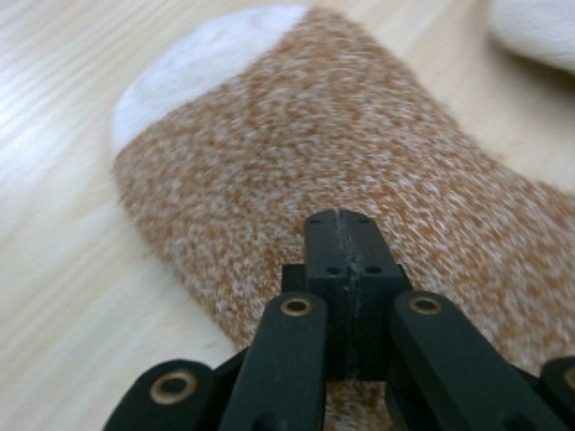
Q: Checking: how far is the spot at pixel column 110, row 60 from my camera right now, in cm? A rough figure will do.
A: 17 cm
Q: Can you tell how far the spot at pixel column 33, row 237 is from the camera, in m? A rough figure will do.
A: 0.14 m
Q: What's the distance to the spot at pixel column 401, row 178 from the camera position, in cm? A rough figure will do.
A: 12 cm
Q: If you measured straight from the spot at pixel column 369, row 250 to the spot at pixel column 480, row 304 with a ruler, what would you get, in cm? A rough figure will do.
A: 3 cm
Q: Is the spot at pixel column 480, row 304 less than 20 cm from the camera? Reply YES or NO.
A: YES
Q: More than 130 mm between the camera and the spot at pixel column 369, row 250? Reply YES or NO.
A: NO
